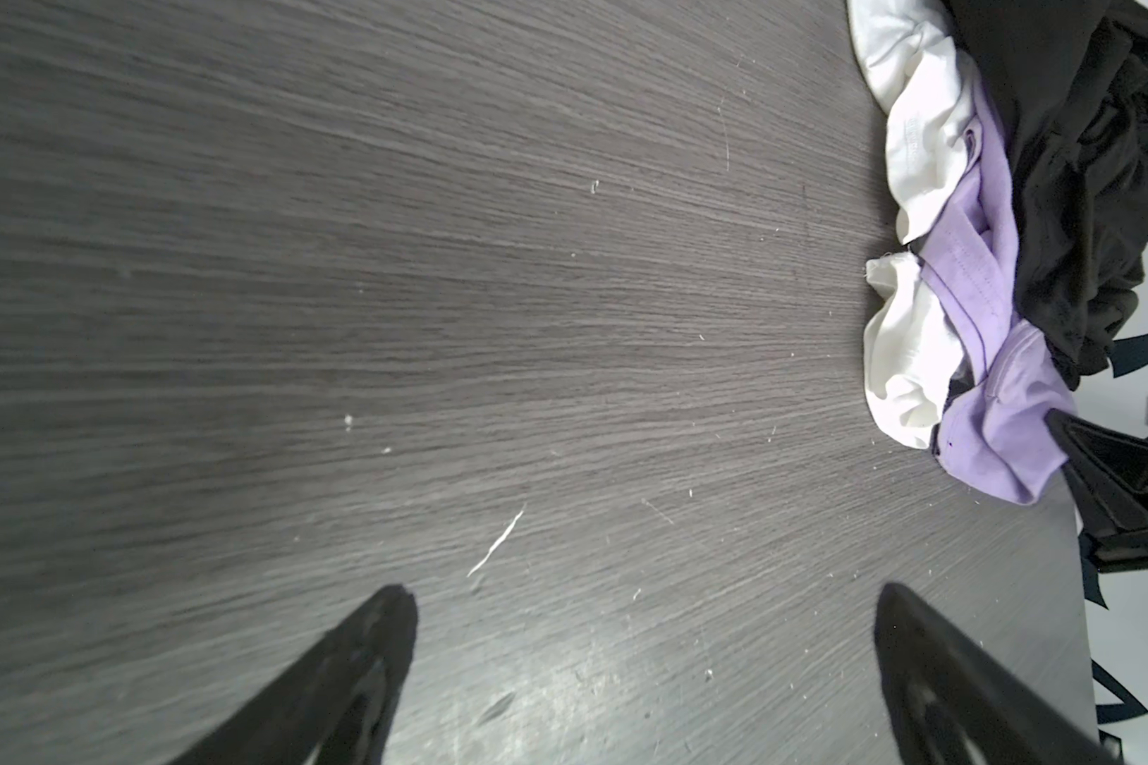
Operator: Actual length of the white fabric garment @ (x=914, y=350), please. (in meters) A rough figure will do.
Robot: It's about 0.12 metres long.
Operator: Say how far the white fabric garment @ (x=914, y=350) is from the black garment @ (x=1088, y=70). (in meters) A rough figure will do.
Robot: Somewhere around 0.23 metres.
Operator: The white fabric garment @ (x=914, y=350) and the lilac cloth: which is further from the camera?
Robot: It's the lilac cloth.
